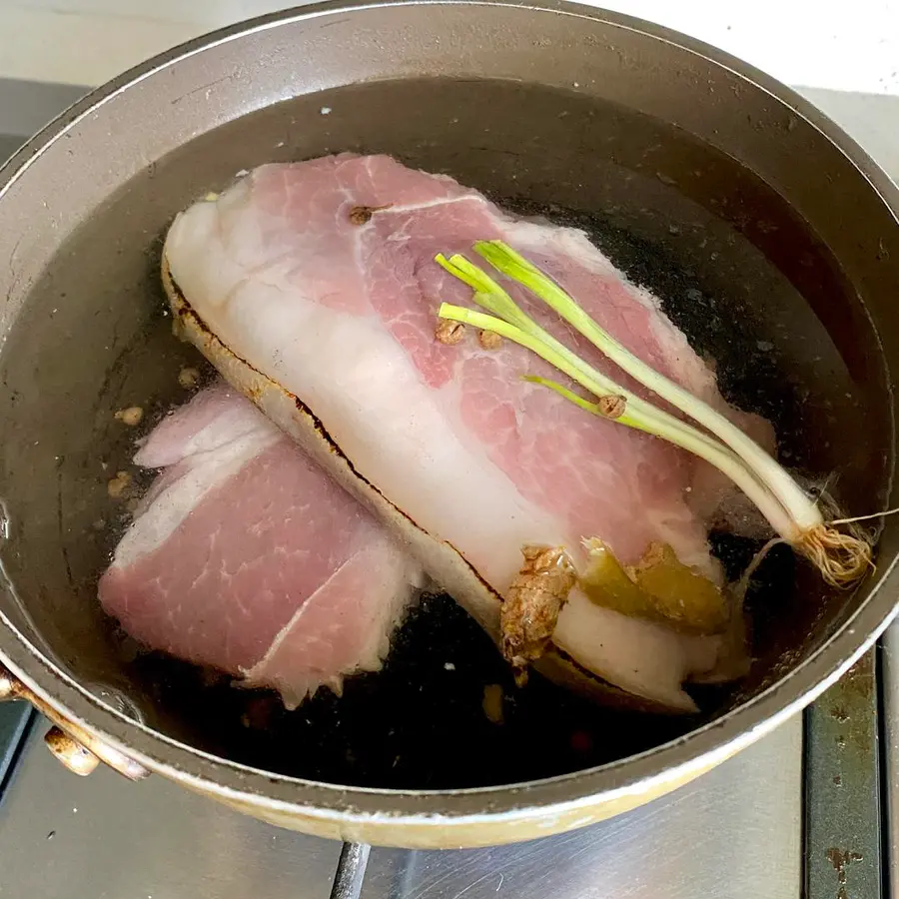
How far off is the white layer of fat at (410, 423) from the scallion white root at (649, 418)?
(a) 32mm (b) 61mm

(b)

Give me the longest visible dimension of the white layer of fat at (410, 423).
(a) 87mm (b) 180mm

(b)

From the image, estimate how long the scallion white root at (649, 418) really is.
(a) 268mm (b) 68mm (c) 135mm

(c)

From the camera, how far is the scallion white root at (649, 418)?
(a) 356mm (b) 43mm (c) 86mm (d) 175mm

(a)

